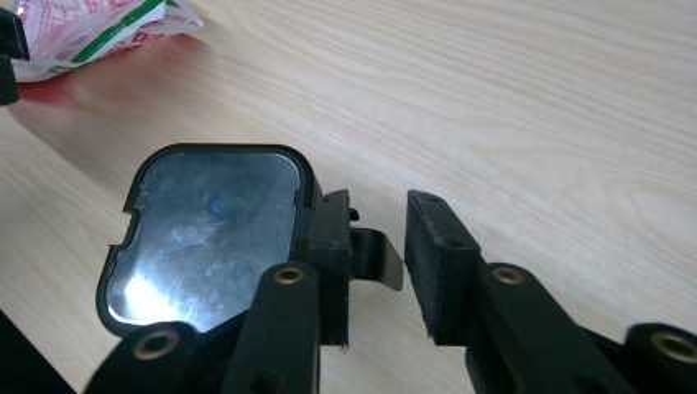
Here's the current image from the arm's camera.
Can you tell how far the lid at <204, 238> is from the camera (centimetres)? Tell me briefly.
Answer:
The lid at <204, 238> appears at a camera distance of 12.8 centimetres.
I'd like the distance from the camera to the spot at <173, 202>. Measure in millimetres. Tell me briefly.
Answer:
The spot at <173, 202> lies at roughly 136 millimetres from the camera.
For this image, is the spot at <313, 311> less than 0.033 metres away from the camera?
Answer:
No
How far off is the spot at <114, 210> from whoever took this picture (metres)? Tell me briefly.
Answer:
The spot at <114, 210> is at a depth of 0.241 metres.
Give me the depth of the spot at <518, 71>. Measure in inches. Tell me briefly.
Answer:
The estimated depth of the spot at <518, 71> from the camera is 9.2 inches.
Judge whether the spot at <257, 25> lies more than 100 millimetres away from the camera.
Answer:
Yes
